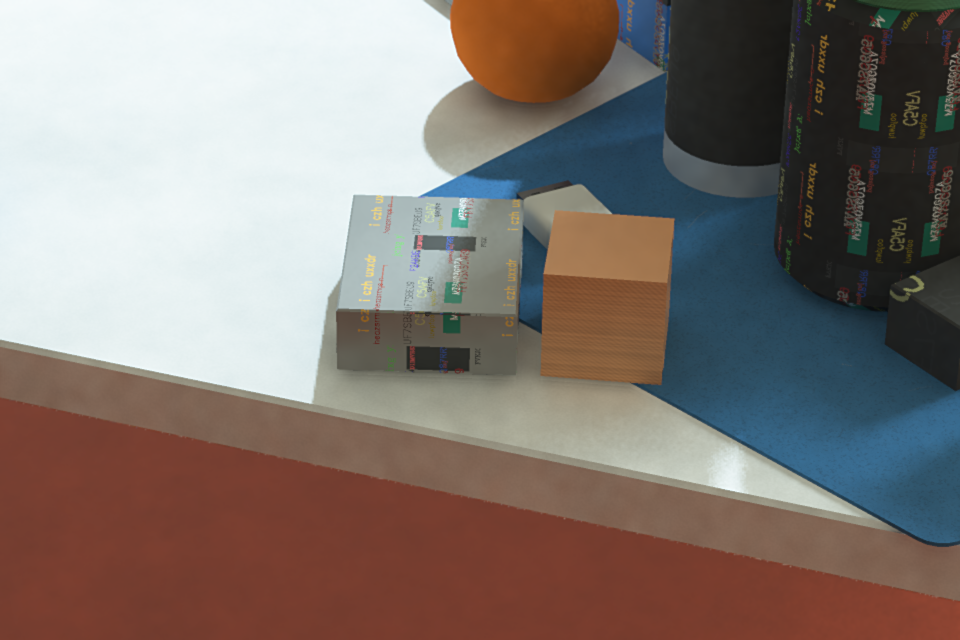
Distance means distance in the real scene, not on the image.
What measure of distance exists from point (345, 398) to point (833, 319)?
0.197 m

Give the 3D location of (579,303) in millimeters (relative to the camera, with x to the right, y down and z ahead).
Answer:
(37, -6, 1102)

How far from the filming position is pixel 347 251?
3.747 ft

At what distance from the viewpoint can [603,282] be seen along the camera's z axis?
1096mm

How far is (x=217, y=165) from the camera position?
4.113 feet

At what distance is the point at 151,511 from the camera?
6.866ft

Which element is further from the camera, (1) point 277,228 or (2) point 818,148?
(1) point 277,228

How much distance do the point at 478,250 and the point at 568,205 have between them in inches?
2.75

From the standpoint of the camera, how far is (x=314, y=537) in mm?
2070

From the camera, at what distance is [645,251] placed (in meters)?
1.111

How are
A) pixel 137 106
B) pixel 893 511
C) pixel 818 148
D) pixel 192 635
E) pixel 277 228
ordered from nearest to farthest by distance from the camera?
pixel 893 511 < pixel 818 148 < pixel 277 228 < pixel 137 106 < pixel 192 635

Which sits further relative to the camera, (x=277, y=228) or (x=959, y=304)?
(x=277, y=228)

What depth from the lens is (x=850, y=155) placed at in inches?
44.20

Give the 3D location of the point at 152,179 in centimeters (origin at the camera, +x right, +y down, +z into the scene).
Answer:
(-13.7, -5.9, 124.3)

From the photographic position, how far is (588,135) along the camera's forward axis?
127.5cm

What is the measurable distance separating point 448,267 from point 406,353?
0.130ft

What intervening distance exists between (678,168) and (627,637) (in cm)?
79.1
